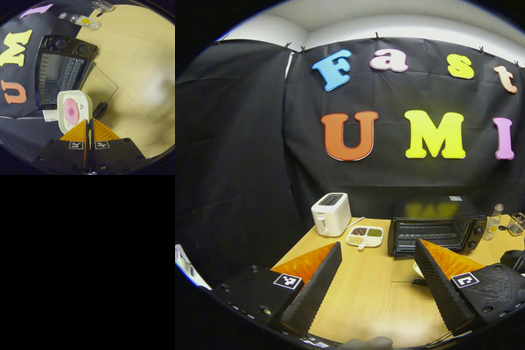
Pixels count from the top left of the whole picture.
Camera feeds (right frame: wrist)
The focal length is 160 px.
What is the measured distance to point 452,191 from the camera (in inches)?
26.91

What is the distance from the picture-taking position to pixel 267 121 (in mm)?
688

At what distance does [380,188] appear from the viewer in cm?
78.7

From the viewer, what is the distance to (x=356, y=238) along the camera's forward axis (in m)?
0.588

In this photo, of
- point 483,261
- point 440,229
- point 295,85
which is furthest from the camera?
point 295,85

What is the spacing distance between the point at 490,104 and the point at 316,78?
1052 millimetres

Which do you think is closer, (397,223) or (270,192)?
(397,223)

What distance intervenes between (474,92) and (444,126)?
1.137 feet

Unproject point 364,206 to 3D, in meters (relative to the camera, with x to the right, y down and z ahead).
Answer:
(0.078, 0.194, 0.829)

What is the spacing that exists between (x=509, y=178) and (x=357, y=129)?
0.970 meters

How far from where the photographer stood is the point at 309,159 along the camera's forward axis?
0.843 meters

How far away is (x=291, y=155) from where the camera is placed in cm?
85.5

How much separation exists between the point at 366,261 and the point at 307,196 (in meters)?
0.580

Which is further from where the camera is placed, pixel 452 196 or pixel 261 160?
pixel 261 160

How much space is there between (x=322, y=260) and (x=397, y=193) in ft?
2.339

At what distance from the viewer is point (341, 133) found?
80.0 cm

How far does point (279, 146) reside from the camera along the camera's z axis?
78.1 cm

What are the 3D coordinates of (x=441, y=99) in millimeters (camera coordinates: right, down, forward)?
(461, -466, 623)

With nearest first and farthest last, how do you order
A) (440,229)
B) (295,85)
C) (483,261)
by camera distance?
(483,261), (440,229), (295,85)

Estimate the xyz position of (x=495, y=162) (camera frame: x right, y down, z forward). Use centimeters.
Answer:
(78.5, -8.7, 57.3)

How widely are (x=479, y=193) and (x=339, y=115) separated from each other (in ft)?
3.046

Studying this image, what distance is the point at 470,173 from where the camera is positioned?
2.090 feet

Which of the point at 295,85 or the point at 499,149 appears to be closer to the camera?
the point at 499,149
